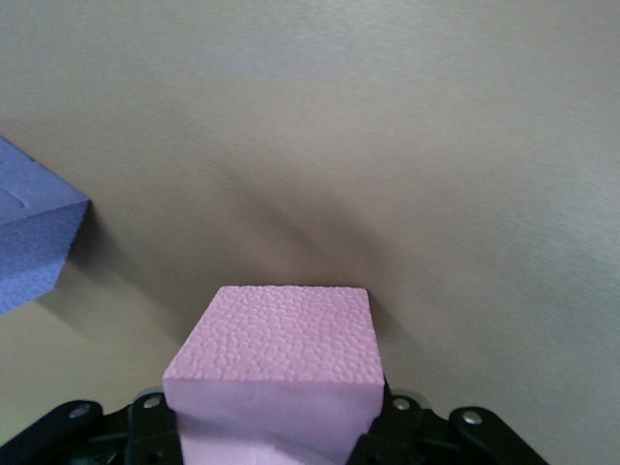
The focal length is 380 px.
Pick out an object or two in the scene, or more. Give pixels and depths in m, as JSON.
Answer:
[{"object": "light pink block", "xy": [276, 354], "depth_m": 0.109}, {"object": "purple block", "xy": [30, 247], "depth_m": 0.146}]

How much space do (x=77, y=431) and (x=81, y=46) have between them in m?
0.14

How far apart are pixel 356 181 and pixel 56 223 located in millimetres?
122

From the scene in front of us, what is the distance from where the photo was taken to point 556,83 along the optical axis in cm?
11.7

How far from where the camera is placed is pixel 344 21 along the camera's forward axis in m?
0.12

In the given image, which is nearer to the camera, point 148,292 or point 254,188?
point 254,188

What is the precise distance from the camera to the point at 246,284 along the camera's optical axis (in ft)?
0.53

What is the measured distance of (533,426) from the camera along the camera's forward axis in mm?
158

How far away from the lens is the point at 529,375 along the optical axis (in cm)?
15.1

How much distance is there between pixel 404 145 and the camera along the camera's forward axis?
0.432ft

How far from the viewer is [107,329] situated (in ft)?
0.61

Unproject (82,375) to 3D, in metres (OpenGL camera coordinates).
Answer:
(-0.125, -0.075, -0.202)

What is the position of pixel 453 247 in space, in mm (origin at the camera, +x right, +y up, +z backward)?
(53, -4, -140)

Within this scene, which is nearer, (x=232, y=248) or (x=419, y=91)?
(x=419, y=91)

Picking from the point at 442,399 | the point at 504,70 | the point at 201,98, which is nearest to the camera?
the point at 504,70

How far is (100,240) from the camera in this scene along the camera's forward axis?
6.70 inches

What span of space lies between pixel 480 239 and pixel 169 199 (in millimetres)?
124

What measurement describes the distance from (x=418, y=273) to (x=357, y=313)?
0.03 m
